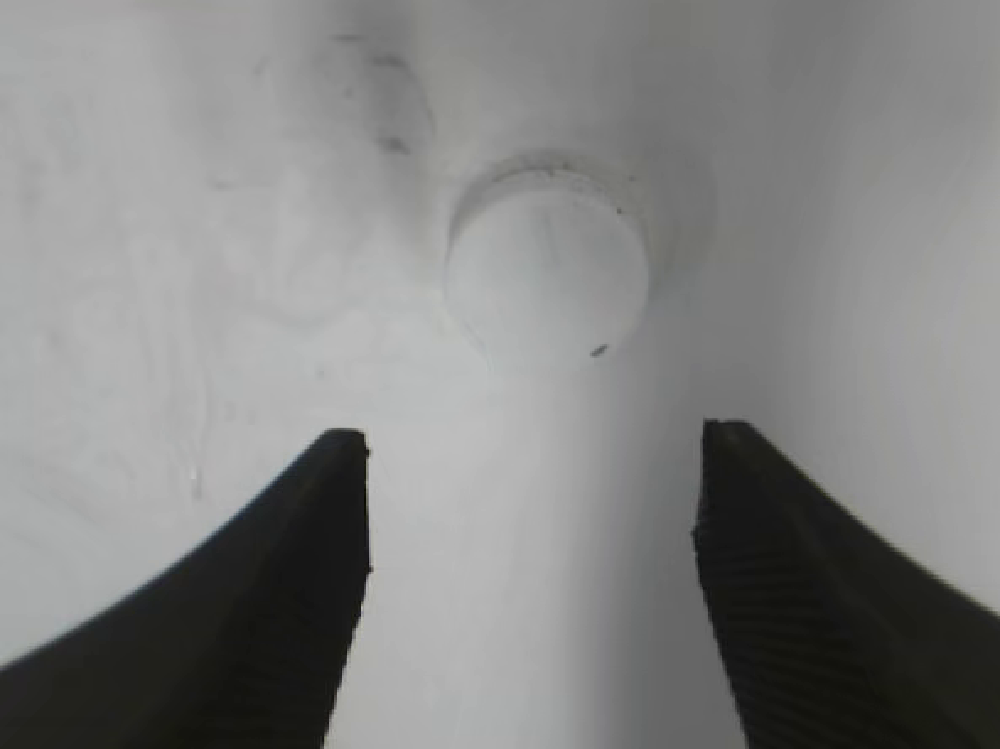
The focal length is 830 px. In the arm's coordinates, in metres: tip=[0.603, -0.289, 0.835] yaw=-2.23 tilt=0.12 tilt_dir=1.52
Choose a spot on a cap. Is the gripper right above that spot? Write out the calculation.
Cap: at (545, 269)
Going straight down, the gripper lands at: (554, 323)
Offset right in the picture ~ -0.003 m
Offset up in the picture ~ 0.012 m
Picture right, in the arm's axes = (cos(yaw), sin(yaw)) = (cos(-2.23), sin(-2.23)) = (-0.612, -0.790)
Picture up, in the arm's axes = (-sin(yaw), cos(yaw)) = (0.790, -0.612)
Move = offset right * picture right + offset up * picture up = -0.003 * (-0.612, -0.790) + 0.012 * (0.790, -0.612) = (0.011, -0.005) m
New position = tip + move = (0.603, -0.289) + (0.011, -0.005) = (0.614, -0.294) m
Length of the move = sqrt(0.011**2 + (-0.005)**2) = 0.012 m
Lined up (within 0.02 m)? 0.012 < 0.02, so yes
